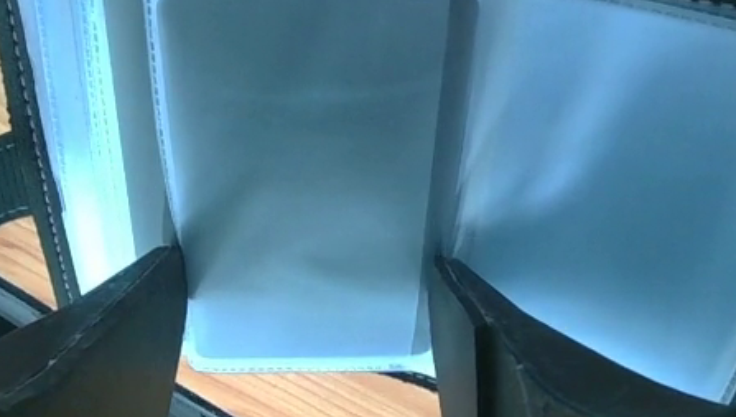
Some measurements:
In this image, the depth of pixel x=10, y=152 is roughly 13.8cm.
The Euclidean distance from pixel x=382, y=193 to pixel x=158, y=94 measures 4.6cm.
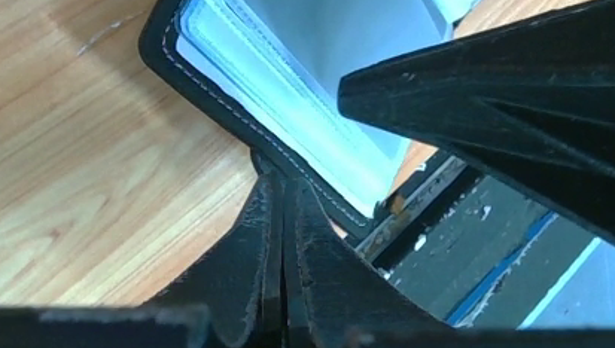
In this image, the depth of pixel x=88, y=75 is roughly 15.3cm.
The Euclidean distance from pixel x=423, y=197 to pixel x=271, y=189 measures 15.3cm.
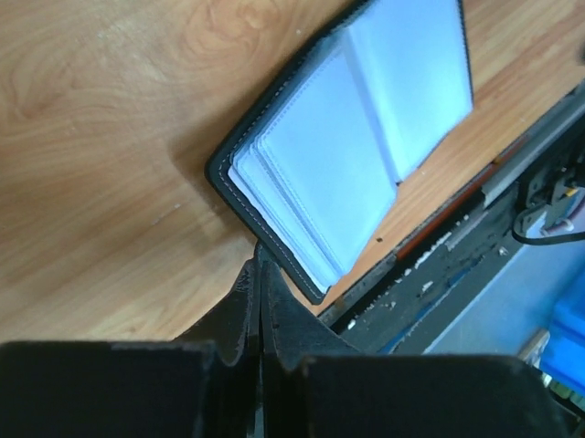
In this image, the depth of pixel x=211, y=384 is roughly 3.5cm.
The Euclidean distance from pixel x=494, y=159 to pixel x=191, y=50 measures 26.3cm.
